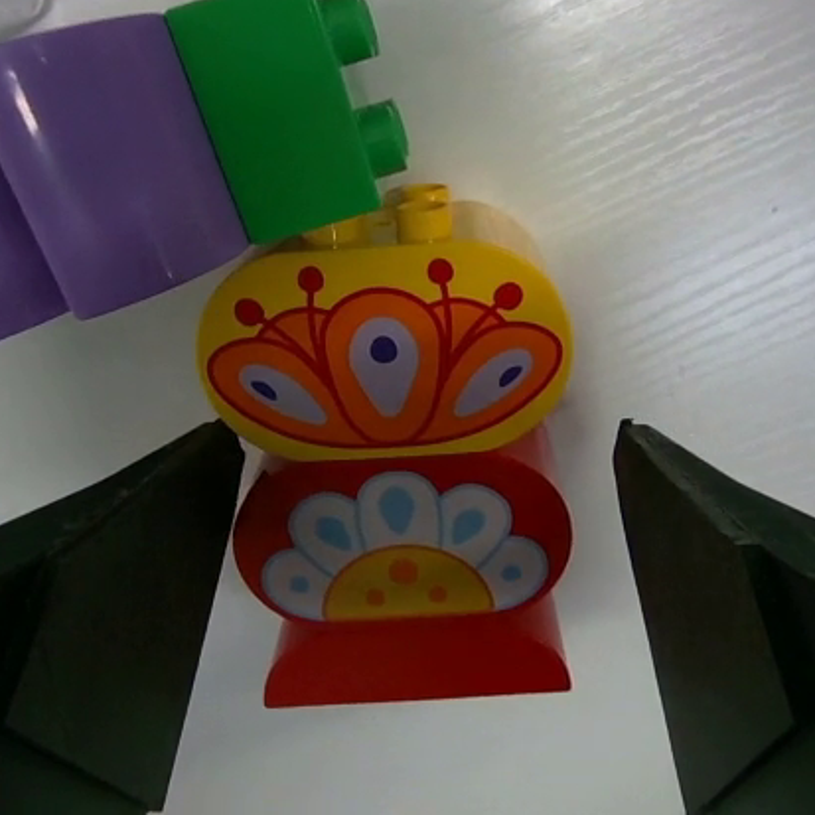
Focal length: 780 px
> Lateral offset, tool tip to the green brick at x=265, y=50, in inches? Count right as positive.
-0.7
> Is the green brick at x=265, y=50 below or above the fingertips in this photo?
above
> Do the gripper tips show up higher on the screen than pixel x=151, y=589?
yes
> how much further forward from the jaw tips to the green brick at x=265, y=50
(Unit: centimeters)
0.9
